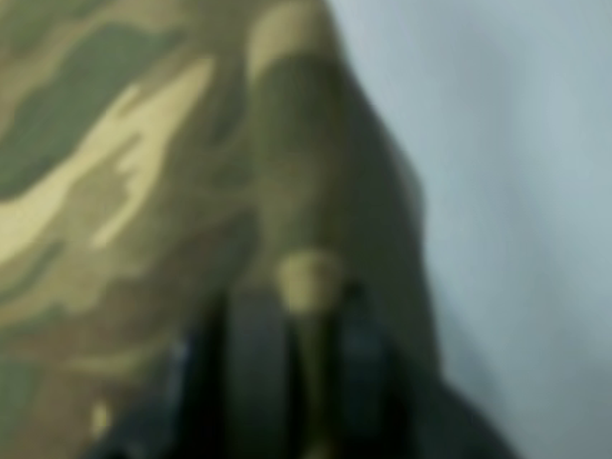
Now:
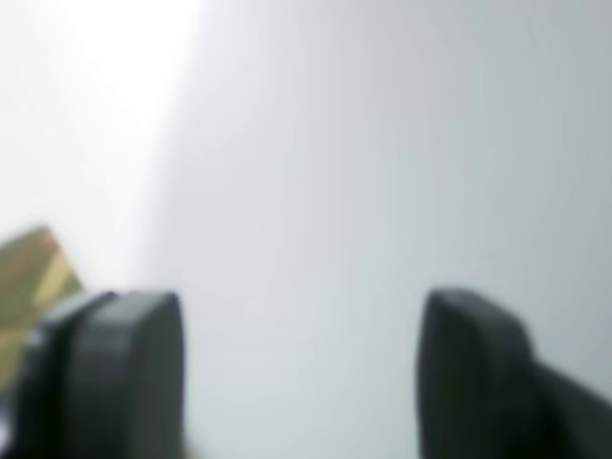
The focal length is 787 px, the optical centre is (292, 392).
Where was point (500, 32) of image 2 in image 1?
out of view
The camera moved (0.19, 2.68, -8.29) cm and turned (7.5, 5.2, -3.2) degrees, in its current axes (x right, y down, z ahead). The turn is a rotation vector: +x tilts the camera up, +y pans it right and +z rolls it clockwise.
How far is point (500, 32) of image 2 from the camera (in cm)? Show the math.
Match in image 1: out of view, so can't triangulate
Estimated depth ≈ 21.5 cm
